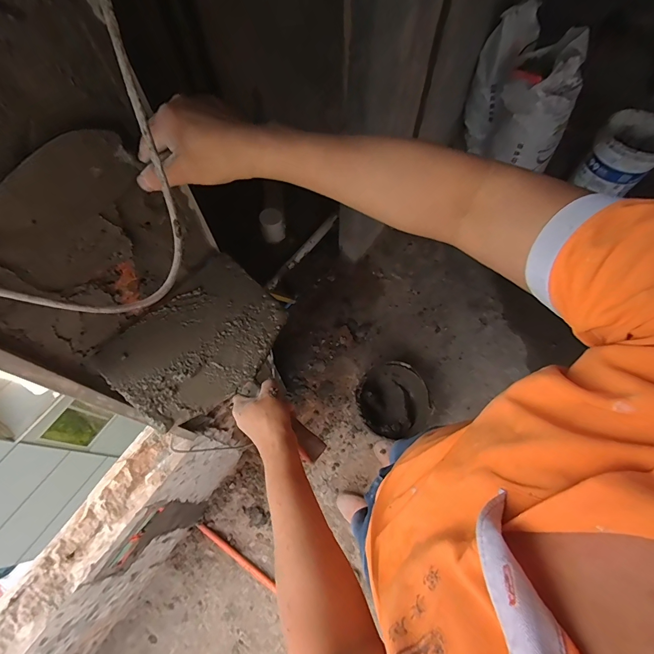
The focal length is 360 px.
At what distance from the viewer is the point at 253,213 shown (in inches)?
64.63

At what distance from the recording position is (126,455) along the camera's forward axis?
2.950 feet

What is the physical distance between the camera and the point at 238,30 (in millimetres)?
1607

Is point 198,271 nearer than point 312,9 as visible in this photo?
Yes

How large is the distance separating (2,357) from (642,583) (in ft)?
1.764

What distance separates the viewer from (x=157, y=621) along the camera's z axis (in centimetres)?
116.4

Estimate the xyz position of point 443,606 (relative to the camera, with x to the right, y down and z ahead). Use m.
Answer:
(0.075, 0.179, 0.227)

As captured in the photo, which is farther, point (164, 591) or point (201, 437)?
point (164, 591)

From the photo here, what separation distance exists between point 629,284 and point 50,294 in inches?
20.67

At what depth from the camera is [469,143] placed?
1.928m

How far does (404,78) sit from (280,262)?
99.9 cm

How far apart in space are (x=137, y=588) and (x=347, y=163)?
139.2cm

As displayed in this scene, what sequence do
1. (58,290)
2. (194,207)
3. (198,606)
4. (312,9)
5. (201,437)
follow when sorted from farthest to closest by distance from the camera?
1. (312,9)
2. (198,606)
3. (201,437)
4. (194,207)
5. (58,290)

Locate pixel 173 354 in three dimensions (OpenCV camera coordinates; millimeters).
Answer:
(-223, 40, 517)

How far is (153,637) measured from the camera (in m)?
1.147

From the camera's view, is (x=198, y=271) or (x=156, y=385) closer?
(x=156, y=385)

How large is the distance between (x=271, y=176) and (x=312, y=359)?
1.197 m

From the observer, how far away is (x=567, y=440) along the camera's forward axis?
0.216 meters

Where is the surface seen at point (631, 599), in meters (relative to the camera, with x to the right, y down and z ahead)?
(0.138, 0.123, 0.161)

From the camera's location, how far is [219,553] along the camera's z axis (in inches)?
49.10

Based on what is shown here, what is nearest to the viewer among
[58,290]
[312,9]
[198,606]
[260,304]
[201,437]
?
[58,290]

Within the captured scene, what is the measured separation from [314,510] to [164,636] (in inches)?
47.17

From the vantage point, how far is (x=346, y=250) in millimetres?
1656
